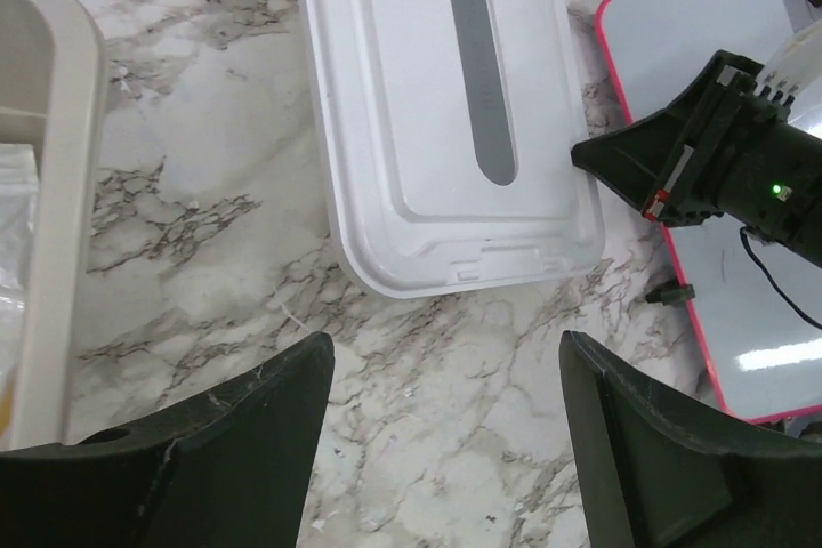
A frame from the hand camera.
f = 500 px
my fingertips and the beige bin seen at column 63, row 99, less than 9 centimetres apart?
Options: Yes | No

No

